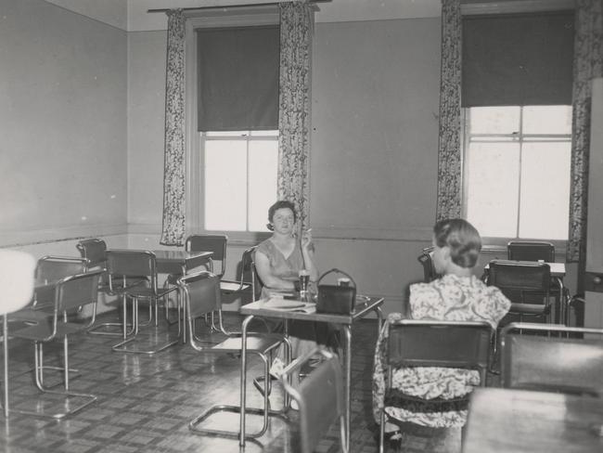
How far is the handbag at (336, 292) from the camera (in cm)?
347.9
